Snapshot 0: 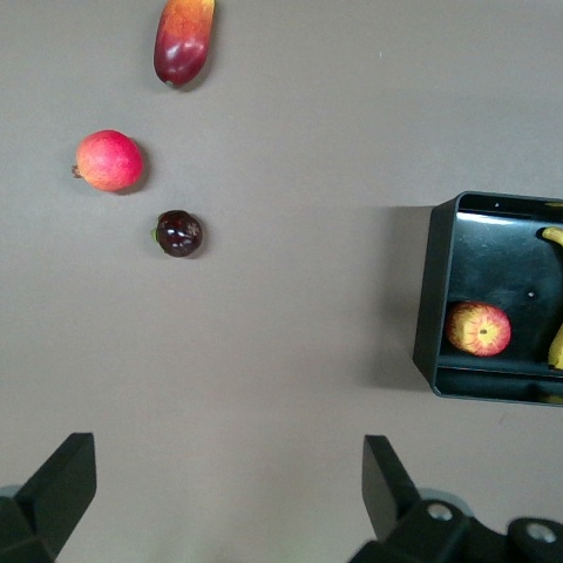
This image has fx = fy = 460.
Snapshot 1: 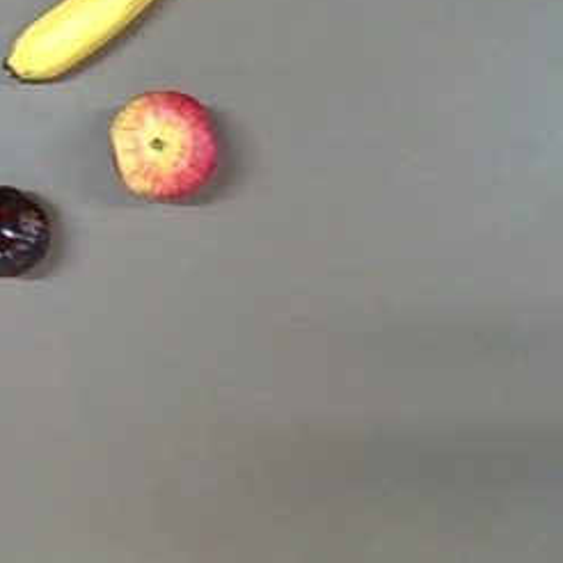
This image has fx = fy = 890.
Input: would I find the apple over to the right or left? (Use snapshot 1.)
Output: left
